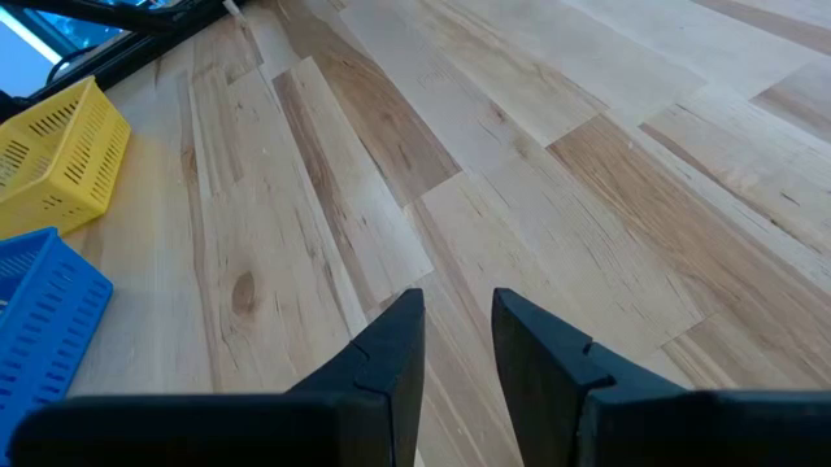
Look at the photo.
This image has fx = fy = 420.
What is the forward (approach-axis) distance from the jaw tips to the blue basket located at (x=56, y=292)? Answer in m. About 0.14 meters.
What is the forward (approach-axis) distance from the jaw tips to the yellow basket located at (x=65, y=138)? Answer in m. About 0.26 meters.
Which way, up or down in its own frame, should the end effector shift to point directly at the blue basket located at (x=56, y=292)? Shift down.
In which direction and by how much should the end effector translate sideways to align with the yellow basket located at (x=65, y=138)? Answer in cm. Around 31 centimeters to the left.
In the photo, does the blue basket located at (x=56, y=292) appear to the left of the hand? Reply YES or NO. YES
